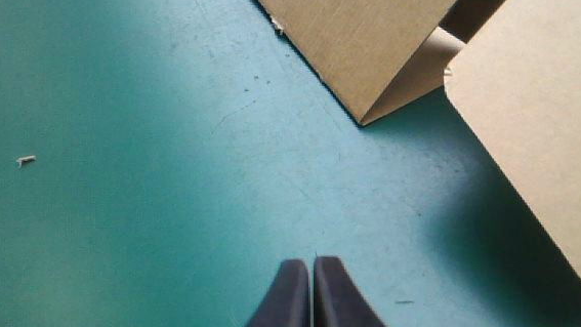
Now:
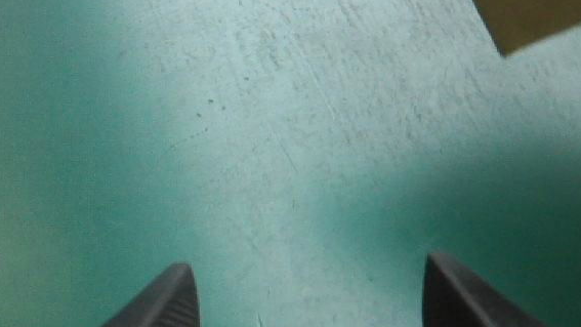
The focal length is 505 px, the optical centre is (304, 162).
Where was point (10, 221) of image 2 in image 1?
[90, 189]
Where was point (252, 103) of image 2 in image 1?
[294, 75]
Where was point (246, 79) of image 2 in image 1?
[287, 56]
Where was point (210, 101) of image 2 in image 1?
[256, 78]
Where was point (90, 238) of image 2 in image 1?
[159, 198]
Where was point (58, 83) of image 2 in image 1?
[122, 75]
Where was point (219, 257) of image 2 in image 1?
[275, 206]
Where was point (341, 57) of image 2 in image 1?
hidden
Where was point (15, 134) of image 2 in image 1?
[89, 119]
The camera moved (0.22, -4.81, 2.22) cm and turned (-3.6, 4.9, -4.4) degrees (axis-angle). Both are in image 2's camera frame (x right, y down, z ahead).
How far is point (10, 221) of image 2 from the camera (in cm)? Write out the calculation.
Match in image 1: (90, 189)
Lens distortion: small
Without the rotation = (90, 189) rotated by (3.6, -4.9, 4.4) degrees = (37, 139)
Shift in y = 139 - 221 = -82 px
Pixels from centre = 139 - 162 = -23 px
Depth = (focal length · move down - pixels from centre · move ahead) / shift = (505 · (-4.81) - (-23) · 2.22) / (-82) = (-2429.05 - (-51.06)) / (-82) = -2377.99 / (-82) = 29.0 cm
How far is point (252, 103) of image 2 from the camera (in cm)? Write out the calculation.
Match in image 1: (294, 75)
Lens distortion: small
Without the rotation = (294, 75) rotated by (3.6, -4.9, 4.4) degrees = (258, 39)
Shift in y = 39 - 103 = -64 px
Pixels from centre = 39 - 162 = -123 px
Depth = (focal length · move down - pixels from centre · move ahead) / shift = (505 · (-4.81) - (-123) · 2.22) / (-64) = (-2429.05 - (-273.06)) / (-64) = -2155.99 / (-64) = 33.7 cm
